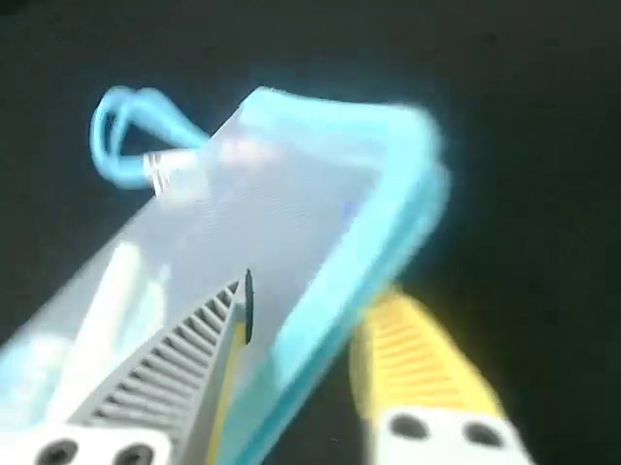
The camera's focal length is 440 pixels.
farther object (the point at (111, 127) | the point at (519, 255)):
point at (111, 127)
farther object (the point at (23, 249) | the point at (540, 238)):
point at (23, 249)
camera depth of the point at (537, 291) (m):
0.216
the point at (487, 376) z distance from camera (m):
0.201
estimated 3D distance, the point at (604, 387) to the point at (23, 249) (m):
0.312
